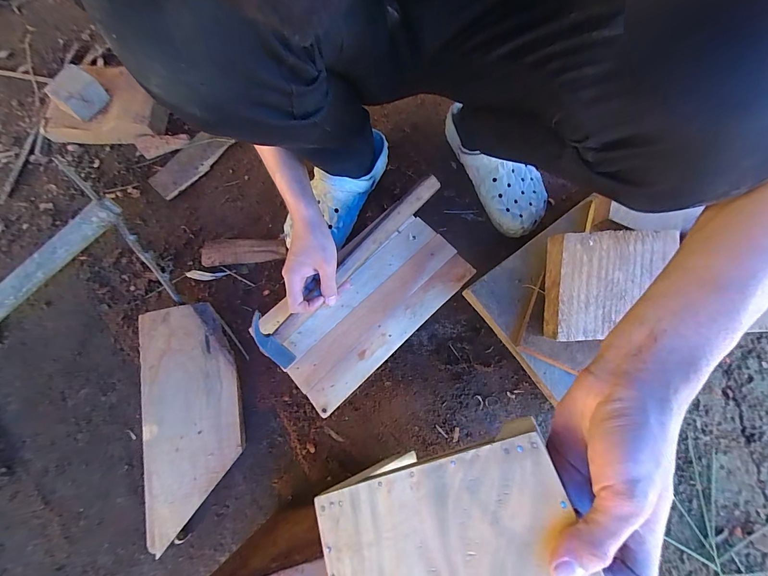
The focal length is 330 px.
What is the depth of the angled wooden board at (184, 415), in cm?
50.3
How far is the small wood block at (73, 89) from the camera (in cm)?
63.5
